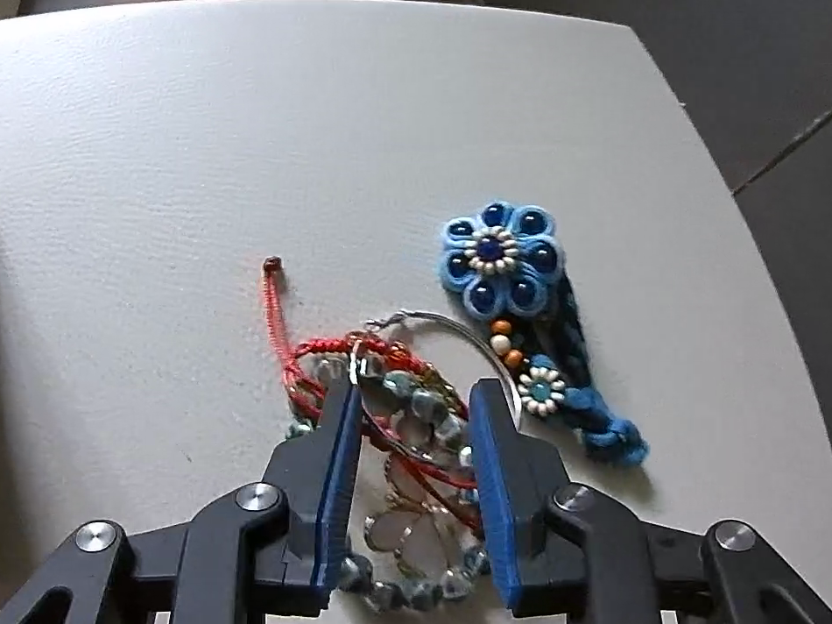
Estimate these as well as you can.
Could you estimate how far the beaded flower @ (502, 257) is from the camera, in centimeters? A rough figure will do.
15 cm
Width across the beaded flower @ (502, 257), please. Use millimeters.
36 mm
